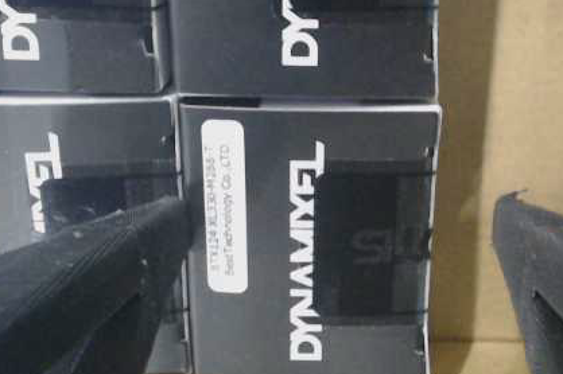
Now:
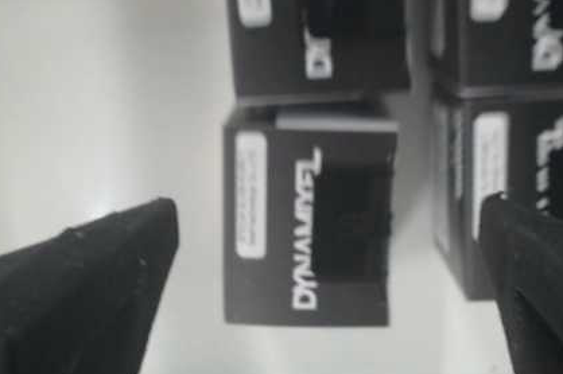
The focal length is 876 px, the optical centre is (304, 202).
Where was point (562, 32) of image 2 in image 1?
out of view
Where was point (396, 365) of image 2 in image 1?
out of view
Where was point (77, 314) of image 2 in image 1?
on the gripper
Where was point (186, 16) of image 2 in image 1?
out of view
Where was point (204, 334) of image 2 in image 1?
out of view
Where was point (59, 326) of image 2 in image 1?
on the gripper
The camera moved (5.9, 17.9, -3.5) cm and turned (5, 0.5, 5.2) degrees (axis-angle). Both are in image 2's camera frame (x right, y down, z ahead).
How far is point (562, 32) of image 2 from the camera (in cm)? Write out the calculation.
In image 1: out of view, so can't triangulate
Depth: about 22.3 cm
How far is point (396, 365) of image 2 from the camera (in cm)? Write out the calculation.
In image 1: out of view, so can't triangulate
Depth: about 30.9 cm
